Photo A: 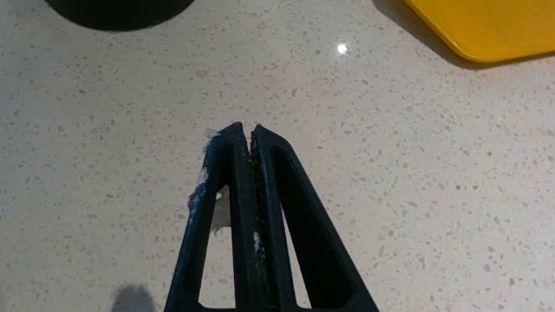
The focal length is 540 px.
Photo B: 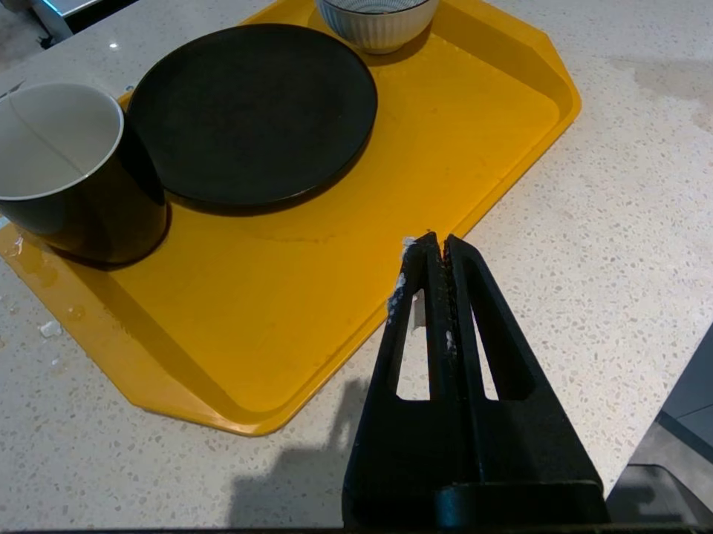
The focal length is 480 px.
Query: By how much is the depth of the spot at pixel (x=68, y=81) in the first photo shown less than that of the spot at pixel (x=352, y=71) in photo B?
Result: 2.5 inches
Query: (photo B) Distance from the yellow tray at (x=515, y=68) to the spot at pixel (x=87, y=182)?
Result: 13.7 inches
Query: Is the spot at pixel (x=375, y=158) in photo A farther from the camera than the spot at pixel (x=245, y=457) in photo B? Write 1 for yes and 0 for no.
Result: 1
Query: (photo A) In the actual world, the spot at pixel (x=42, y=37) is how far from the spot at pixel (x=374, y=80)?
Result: 9.4 inches
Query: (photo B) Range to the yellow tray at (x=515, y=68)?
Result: 16.6 inches
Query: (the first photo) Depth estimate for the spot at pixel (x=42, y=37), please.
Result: 14.5 inches
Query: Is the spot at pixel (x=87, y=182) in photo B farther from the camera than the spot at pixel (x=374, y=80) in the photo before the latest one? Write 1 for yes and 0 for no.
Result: 0
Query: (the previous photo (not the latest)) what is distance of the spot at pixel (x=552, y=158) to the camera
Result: 14.9 inches
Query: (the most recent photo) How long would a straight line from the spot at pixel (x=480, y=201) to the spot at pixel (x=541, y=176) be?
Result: 2.3 inches
